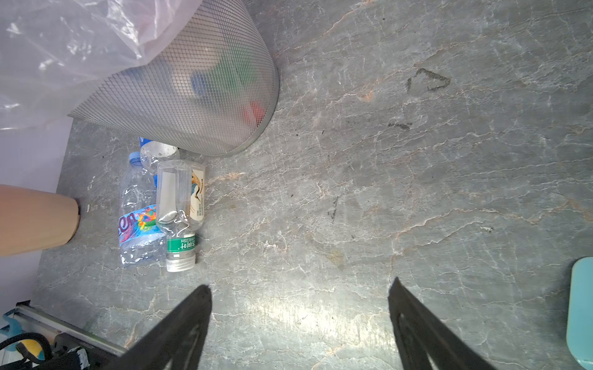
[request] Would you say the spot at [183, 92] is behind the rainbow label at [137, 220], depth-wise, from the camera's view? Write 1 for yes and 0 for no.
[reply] 0
